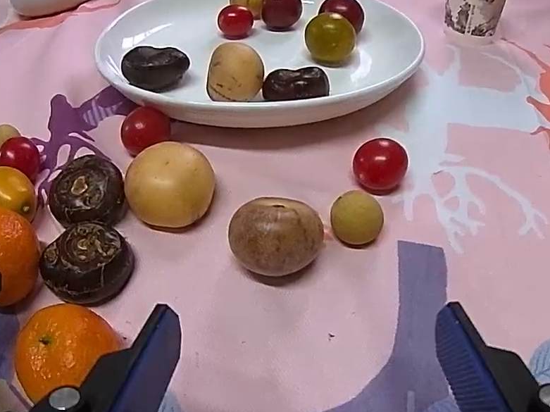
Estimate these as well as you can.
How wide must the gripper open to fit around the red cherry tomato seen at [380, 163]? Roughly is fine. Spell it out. three centimetres
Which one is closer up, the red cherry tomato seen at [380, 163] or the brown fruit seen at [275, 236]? the brown fruit
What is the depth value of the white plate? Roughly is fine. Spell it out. thirty-seven centimetres
